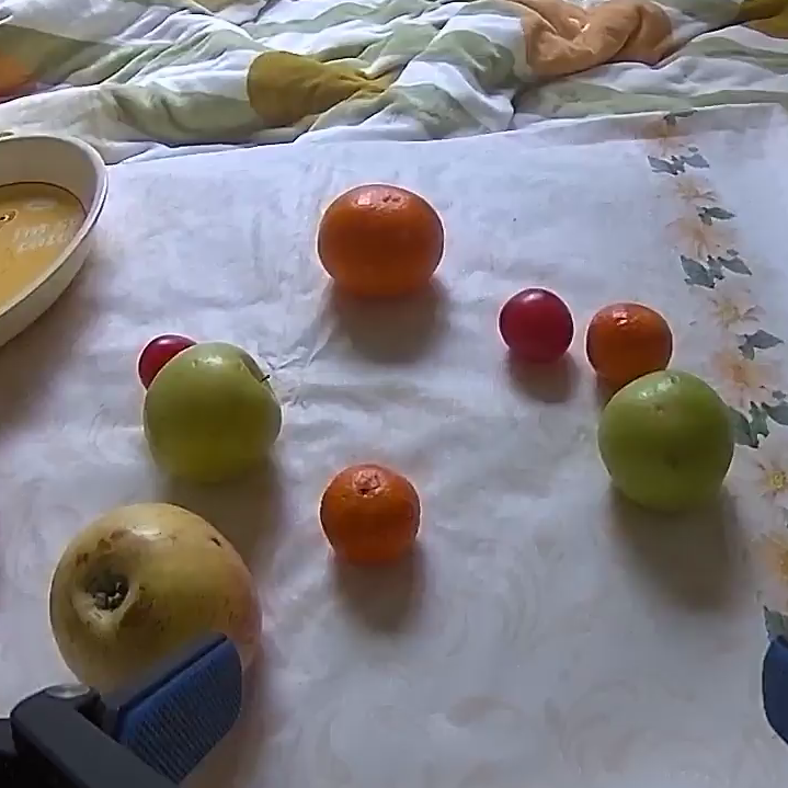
Does the small red fruit near [537, 326] measure more than 1 centimetre in width? Answer in JSON.
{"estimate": true}

Please say which way the small red fruit near [537, 326] must be moved horizontally for it to be centred in this photo. Answer in JSON.
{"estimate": "left"}

